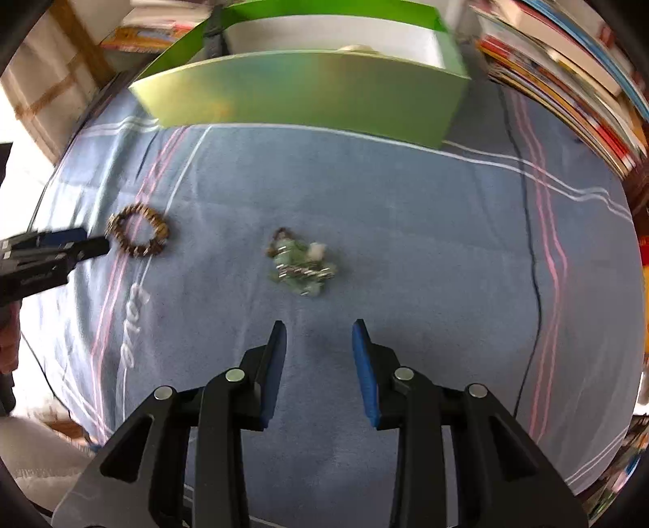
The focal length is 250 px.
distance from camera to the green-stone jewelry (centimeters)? about 14.1 cm
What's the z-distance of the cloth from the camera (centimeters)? about 15.2 cm
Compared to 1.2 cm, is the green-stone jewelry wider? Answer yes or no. yes
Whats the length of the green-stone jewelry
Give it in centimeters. about 4.3 cm
